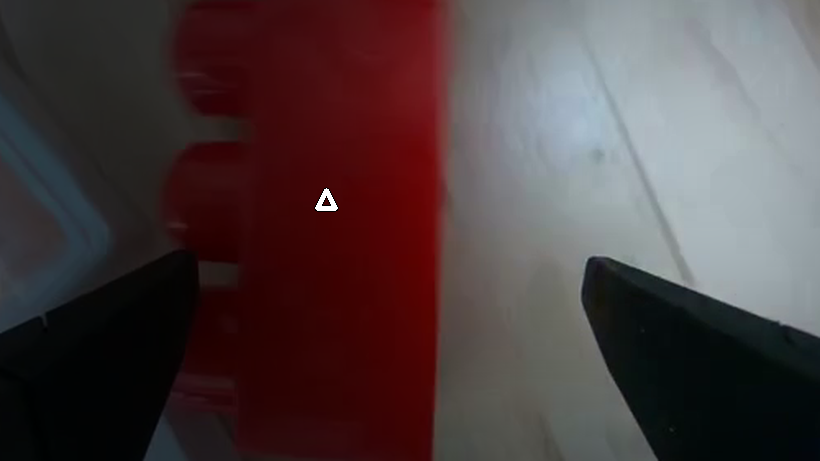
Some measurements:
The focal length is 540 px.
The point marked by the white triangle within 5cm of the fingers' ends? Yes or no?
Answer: yes
